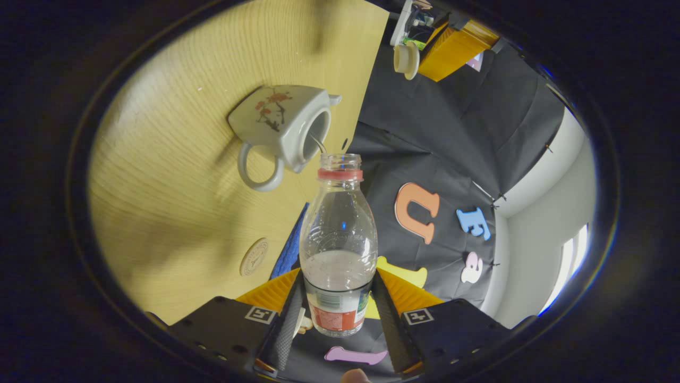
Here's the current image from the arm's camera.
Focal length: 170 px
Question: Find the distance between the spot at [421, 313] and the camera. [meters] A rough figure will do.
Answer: 0.06 meters

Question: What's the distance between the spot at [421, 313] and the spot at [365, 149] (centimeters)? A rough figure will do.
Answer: 108 centimeters

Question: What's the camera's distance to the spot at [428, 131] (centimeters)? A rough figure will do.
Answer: 97 centimeters

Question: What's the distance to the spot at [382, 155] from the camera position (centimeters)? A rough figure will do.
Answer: 106 centimeters

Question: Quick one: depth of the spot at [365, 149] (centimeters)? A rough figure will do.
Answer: 105 centimeters

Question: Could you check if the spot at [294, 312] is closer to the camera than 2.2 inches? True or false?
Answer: False

